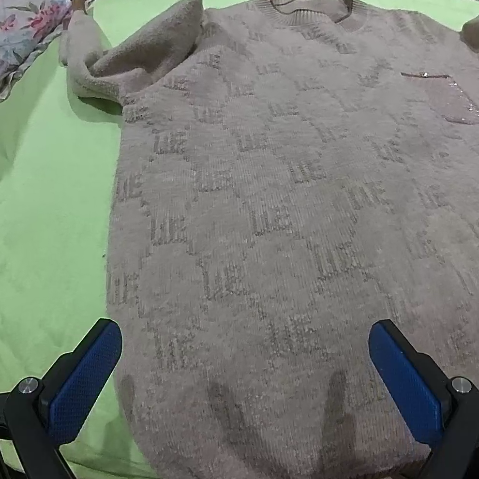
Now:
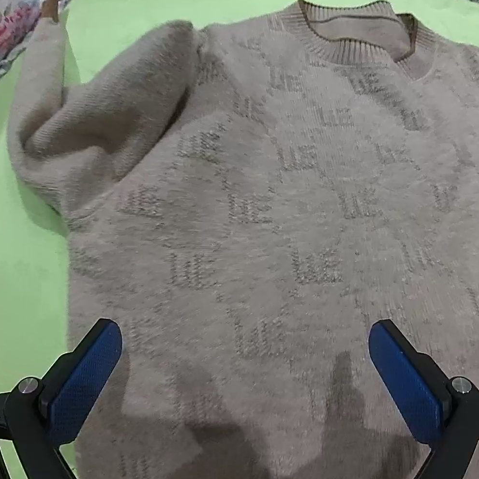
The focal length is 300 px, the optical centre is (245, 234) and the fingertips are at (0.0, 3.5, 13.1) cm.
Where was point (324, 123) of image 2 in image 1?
[284, 53]
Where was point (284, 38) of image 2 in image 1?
[257, 15]
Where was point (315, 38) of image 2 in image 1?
[278, 13]
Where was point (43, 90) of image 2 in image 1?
[93, 45]
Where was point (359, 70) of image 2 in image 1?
[307, 27]
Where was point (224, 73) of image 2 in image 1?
[220, 30]
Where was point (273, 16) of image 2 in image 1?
[249, 2]
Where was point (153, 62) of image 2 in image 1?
[180, 17]
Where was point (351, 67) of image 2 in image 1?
[302, 26]
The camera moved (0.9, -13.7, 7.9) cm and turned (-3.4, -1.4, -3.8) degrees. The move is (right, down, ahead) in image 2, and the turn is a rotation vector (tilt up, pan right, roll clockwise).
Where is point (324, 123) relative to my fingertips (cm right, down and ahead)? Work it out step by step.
In image 1: (284, 53)
Lens distortion: too large to triangulate
Estimated depth ~ 19.6 cm
Right of the camera ~ 5.6 cm
Down from the camera ~ -7.9 cm
From the fingertips = (right, down, depth) - fingertips = (5.6, -7.9, 19.6) - (0.0, 3.5, 13.1) = (5.6, -11.4, 6.5) cm
Between the fingers? no
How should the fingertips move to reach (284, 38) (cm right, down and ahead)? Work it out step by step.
In image 1: (257, 15)
Lens distortion: too large to triangulate
Estimated depth ~ 22.4 cm
Right of the camera ~ 3.5 cm
Down from the camera ~ -17.5 cm
From the fingertips = (right, down, depth) - fingertips = (3.5, -17.5, 22.4) - (0.0, 3.5, 13.1) = (3.5, -21.0, 9.3) cm
Between the fingers? no
